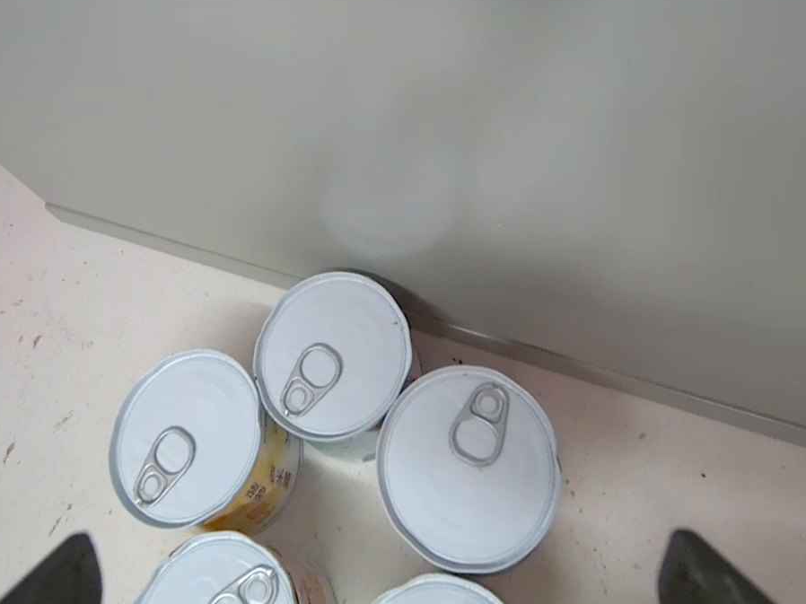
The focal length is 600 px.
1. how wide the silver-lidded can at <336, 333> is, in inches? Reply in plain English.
The true width of the silver-lidded can at <336, 333> is 2.8 inches.
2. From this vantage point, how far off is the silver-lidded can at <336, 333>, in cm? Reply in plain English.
The silver-lidded can at <336, 333> sits 28.4 centimetres from the camera.
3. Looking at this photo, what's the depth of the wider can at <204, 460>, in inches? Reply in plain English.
The z-distance from the camera to the wider can at <204, 460> is 10.6 inches.
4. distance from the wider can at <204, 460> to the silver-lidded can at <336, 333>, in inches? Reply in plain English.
The segment joining the wider can at <204, 460> and the silver-lidded can at <336, 333> has a length of 3.1 inches.
